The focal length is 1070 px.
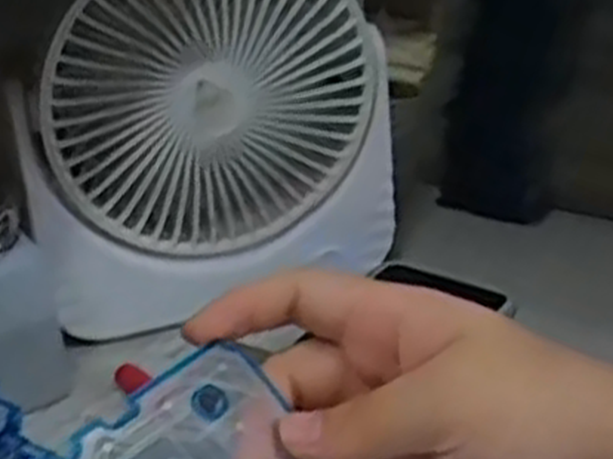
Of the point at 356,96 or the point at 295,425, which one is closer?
the point at 295,425

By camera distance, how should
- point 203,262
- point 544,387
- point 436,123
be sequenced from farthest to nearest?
point 436,123 → point 203,262 → point 544,387

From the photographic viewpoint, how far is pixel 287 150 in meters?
0.544

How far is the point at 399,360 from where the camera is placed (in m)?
0.343

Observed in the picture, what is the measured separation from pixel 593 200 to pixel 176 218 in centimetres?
25.8

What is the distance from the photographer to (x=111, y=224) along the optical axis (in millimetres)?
527

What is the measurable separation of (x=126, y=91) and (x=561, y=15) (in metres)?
0.243

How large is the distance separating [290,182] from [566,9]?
17.8 cm

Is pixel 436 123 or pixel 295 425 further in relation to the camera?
pixel 436 123

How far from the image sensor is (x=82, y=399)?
0.512 meters

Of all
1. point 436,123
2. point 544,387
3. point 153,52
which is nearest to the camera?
point 544,387

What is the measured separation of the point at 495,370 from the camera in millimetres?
314

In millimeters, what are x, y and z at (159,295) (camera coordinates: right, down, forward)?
(-75, 34, 545)

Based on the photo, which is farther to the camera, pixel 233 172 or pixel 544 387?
pixel 233 172

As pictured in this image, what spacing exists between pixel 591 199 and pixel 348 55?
198mm

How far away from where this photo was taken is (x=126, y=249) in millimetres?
534

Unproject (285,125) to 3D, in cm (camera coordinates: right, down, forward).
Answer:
(-1.1, -5.3, 53.9)

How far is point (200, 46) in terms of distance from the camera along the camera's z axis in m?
0.498

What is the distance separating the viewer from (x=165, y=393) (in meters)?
0.337

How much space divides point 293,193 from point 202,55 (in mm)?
93

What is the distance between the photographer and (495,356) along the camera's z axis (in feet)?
1.038

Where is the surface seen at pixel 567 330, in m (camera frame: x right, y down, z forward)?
(0.139, 0.054, 0.566)

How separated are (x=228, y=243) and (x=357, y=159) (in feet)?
0.264
